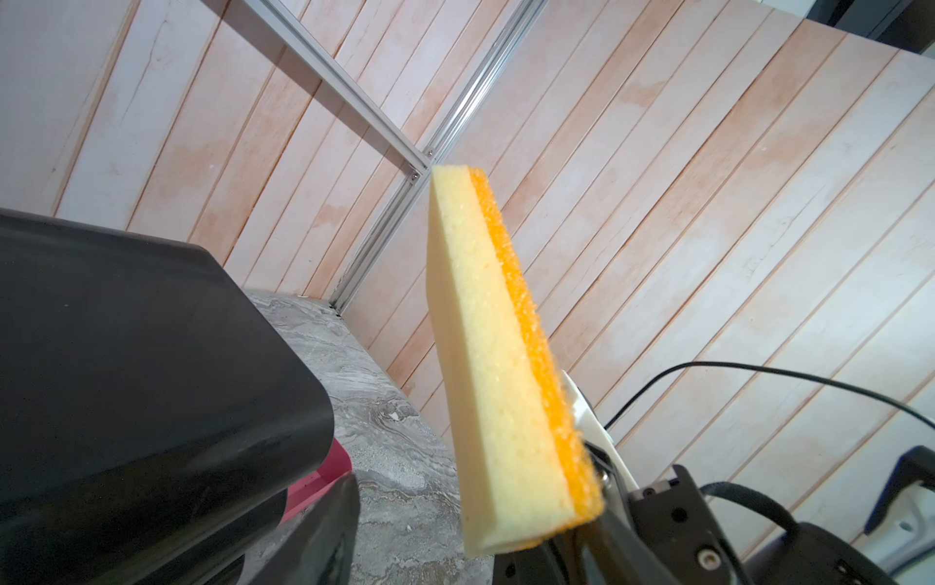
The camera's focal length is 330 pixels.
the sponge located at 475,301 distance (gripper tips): 5 cm
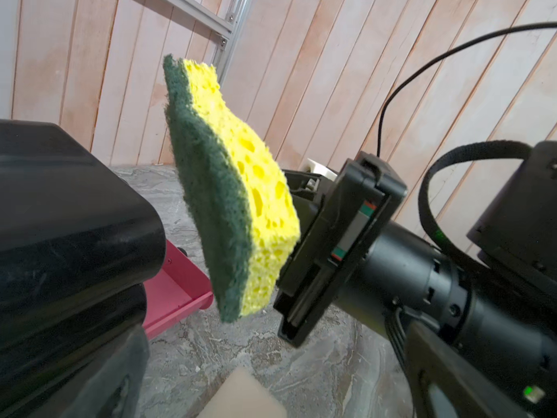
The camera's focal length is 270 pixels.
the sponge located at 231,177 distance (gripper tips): 5 cm
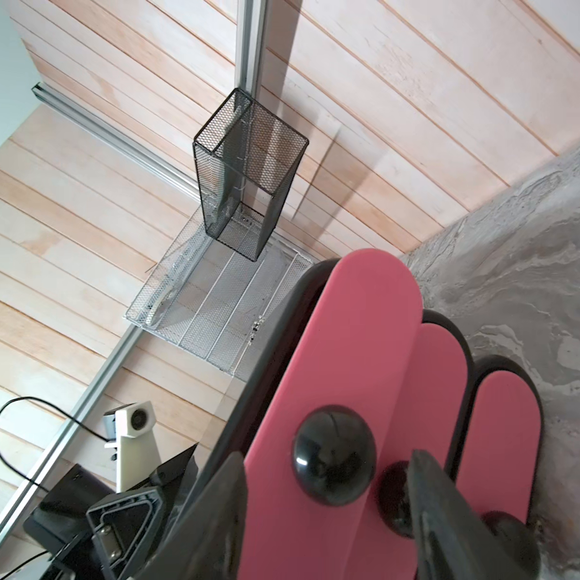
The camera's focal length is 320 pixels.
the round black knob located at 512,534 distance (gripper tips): 13 cm
